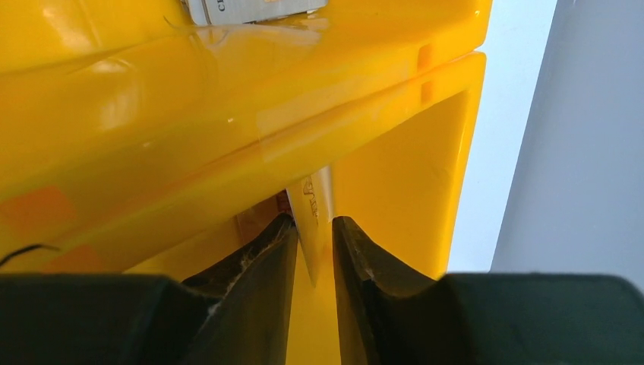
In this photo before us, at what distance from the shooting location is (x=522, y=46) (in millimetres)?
312

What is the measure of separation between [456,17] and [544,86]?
387 mm

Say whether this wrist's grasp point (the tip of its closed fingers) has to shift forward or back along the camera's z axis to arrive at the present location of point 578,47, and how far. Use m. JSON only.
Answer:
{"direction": "forward", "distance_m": 0.211}

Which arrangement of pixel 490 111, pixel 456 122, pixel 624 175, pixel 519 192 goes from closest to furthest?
pixel 456 122
pixel 490 111
pixel 624 175
pixel 519 192

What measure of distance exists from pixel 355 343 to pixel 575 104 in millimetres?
443

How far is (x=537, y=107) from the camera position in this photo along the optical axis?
1.367 ft

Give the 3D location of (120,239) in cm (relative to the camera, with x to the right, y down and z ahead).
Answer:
(-4.2, 1.2, 6.9)

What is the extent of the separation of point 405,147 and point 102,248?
10.6 cm

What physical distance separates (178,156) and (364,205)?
0.364ft

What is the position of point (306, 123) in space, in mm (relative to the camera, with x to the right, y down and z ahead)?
(-3, -14, 77)

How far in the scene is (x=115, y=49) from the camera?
108mm

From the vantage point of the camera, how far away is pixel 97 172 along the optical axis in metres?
0.06

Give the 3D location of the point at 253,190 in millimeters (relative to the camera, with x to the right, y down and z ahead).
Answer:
(-16, 2, 78)

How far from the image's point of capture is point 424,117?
0.392 feet

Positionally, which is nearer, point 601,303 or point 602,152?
point 601,303

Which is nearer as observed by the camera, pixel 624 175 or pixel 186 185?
pixel 186 185

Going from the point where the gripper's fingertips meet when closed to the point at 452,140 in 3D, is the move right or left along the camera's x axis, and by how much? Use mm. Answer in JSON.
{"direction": "right", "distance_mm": 50}

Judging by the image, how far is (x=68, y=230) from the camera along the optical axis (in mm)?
64

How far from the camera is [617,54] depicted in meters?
0.34

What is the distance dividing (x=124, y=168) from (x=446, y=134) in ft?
0.33

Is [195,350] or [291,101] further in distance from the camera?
[291,101]

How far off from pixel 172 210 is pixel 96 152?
0.72 inches

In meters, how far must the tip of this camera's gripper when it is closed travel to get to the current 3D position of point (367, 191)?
0.03

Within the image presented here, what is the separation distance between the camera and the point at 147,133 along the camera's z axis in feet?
0.21

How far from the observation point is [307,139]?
78 mm

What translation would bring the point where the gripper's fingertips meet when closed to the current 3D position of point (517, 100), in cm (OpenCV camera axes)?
(21.9, -10.6, 20.6)

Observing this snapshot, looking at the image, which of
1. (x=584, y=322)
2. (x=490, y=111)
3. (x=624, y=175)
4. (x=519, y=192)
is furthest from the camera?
(x=519, y=192)
